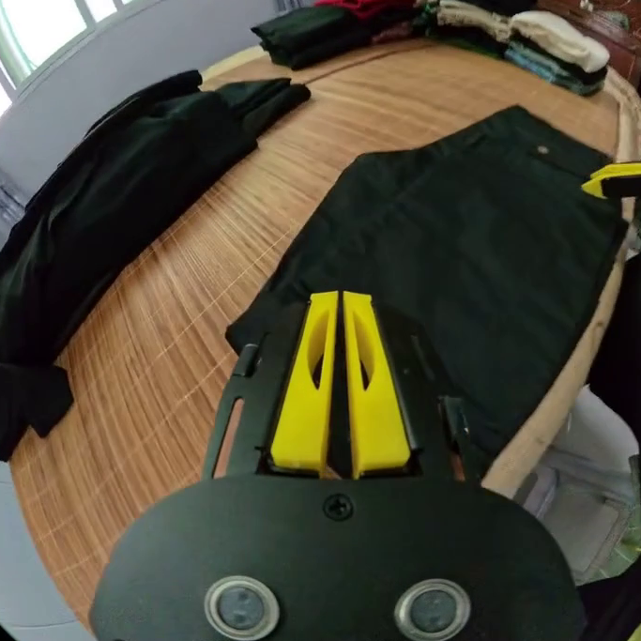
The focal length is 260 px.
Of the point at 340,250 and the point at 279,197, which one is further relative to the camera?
the point at 279,197

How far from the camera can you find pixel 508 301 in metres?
0.240

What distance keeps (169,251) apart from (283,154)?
0.983ft

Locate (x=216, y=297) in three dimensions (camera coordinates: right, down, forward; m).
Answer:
(-0.153, -0.032, 0.374)

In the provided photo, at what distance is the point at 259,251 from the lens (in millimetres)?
388

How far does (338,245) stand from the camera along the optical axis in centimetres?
33.6

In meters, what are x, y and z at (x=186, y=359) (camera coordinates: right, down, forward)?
(-0.189, 0.057, 0.348)

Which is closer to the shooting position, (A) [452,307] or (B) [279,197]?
(A) [452,307]

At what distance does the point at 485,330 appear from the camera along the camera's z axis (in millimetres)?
240

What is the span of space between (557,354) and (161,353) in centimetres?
50.8

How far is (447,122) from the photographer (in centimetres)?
43.4

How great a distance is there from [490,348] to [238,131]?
64.2 centimetres

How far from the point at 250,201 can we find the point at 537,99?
879 mm

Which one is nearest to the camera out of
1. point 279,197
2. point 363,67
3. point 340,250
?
point 340,250

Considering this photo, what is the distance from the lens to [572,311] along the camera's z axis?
0.697ft

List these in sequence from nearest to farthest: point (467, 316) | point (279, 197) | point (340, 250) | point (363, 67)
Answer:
point (467, 316) < point (340, 250) < point (279, 197) < point (363, 67)

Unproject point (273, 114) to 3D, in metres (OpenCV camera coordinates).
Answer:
(-0.125, -0.505, 0.535)

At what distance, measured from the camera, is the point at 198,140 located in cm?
45.8

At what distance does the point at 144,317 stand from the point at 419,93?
0.817 meters

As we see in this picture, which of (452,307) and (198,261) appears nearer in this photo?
(452,307)

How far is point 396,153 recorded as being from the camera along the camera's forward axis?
0.387 metres

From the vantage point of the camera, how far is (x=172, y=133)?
1.384ft

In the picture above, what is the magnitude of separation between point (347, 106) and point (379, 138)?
0.190 metres
